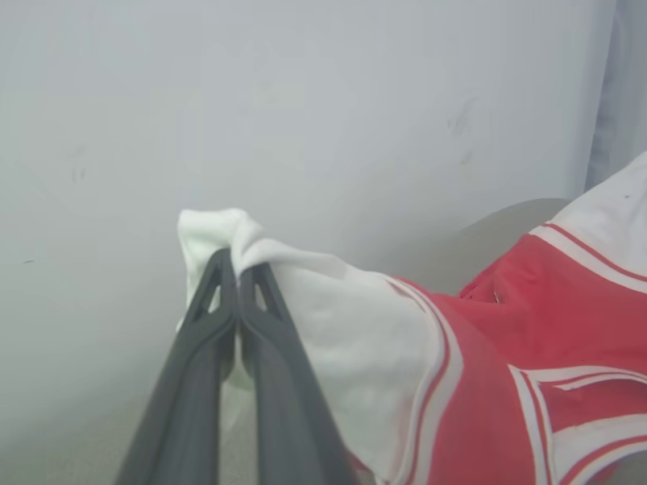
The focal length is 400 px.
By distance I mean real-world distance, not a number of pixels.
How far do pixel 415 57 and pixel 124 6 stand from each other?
1.561 ft

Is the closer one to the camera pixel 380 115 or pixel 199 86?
pixel 199 86

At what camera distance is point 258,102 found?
22.75 inches

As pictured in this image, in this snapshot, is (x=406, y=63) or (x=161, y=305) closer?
(x=161, y=305)

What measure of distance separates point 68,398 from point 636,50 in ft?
4.692

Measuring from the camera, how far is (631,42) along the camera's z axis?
3.290ft

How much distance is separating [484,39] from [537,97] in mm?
216

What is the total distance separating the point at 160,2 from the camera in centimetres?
46.3

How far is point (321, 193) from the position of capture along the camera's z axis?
695 mm

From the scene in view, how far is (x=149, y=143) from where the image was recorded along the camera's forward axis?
51.3 cm

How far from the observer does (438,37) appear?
708 mm

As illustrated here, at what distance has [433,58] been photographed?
718 mm

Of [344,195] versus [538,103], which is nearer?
[344,195]

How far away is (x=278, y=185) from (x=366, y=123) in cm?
18.9

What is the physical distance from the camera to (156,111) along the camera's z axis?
1.656ft

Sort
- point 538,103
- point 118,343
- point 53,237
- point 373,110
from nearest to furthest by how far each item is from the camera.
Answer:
point 53,237 < point 118,343 < point 373,110 < point 538,103

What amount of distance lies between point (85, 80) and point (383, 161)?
0.507 m

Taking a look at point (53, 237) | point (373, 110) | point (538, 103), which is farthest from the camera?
point (538, 103)

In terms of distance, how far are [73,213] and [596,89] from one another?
113.9 centimetres

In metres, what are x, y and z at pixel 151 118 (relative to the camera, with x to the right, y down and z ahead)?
(-0.235, -0.173, 0.504)

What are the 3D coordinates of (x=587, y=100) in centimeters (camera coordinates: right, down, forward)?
(60.5, -33.0, 99.2)

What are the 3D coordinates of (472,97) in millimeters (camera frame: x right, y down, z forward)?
(282, -280, 798)

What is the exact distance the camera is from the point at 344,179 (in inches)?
27.99
